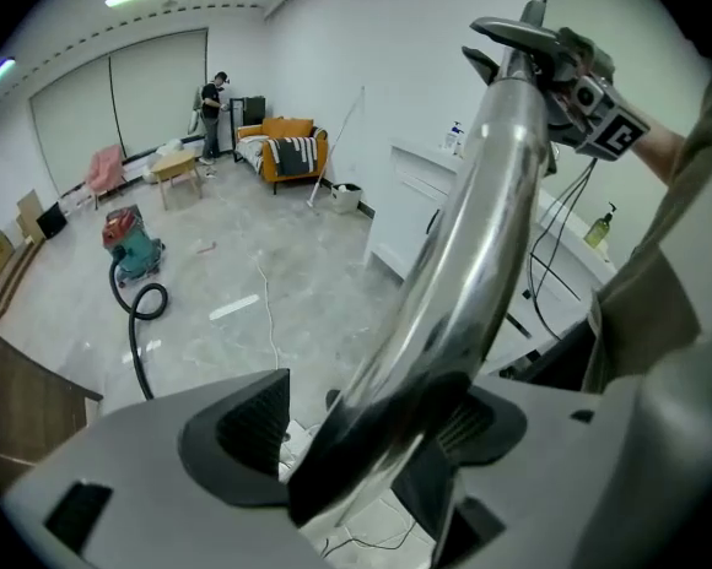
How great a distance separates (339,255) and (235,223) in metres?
0.94

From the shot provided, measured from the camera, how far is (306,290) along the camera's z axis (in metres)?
1.03

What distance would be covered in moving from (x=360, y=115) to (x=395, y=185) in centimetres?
105.4

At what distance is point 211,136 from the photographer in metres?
1.99

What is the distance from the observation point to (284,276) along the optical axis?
1069 millimetres

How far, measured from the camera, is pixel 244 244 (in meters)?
1.19

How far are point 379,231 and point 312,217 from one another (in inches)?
31.41

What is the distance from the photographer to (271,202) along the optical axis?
1.61m

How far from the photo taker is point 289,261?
3.774 feet

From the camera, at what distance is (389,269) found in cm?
125.3

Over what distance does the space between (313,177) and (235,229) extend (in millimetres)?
1280

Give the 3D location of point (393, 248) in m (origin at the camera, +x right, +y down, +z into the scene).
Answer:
(0.198, -0.191, 0.957)

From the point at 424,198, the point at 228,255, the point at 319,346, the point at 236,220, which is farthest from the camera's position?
the point at 236,220

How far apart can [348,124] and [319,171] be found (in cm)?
57.2

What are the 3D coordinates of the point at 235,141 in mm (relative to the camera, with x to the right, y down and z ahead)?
(-1851, -2191, 2102)

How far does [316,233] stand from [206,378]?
115.9 centimetres

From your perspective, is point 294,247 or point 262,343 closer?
point 262,343

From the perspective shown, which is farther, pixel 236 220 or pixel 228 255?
pixel 236 220

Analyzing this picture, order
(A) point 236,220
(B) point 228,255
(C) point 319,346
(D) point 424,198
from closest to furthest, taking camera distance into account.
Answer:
(D) point 424,198 < (C) point 319,346 < (B) point 228,255 < (A) point 236,220

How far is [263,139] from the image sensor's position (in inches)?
78.71

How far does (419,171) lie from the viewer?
0.66 metres

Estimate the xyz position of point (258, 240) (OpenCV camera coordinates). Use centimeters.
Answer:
(-71.0, -31.6, 123.8)

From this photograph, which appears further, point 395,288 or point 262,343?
point 395,288
